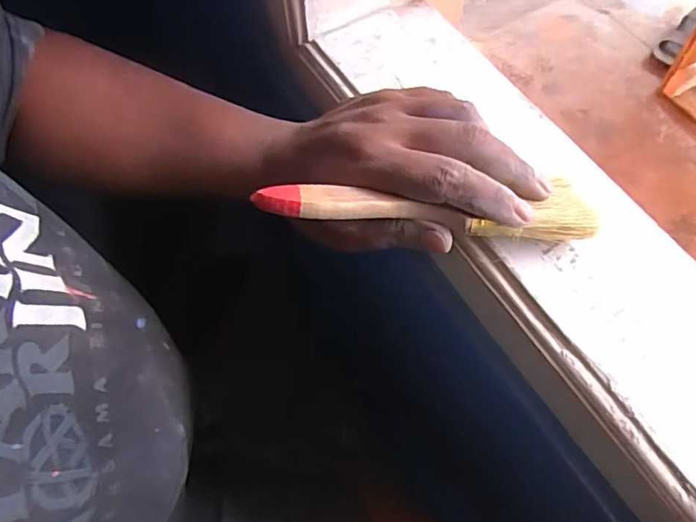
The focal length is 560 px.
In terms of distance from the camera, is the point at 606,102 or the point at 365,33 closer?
the point at 365,33

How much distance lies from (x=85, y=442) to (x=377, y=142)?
220 mm

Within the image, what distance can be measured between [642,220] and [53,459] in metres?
0.331

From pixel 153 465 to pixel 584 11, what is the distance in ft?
4.259

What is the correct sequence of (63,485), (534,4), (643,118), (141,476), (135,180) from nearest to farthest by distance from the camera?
(63,485) < (141,476) < (135,180) < (643,118) < (534,4)

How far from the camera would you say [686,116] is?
41.80 inches

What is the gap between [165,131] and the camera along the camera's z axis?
0.343 meters

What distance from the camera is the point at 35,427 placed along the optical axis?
10.46 inches

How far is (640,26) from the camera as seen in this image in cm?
120.1

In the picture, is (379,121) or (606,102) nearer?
(379,121)

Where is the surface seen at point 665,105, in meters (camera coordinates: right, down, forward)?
(0.611, -0.300, 1.075)

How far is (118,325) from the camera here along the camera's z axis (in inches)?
13.80

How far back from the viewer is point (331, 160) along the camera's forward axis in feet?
0.950

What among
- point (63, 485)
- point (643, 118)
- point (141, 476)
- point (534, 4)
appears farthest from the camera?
point (534, 4)

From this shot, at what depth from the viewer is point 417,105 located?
301 mm

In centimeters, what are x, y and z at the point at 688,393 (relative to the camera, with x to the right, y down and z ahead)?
(16.1, 6.2, 26.5)

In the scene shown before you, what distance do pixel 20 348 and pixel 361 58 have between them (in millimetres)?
266

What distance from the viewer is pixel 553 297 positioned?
29.0cm

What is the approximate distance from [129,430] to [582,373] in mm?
252

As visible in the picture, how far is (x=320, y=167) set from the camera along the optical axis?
29.0 centimetres

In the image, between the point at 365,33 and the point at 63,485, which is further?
the point at 365,33

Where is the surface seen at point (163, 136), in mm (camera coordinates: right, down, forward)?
(-112, -76, 342)
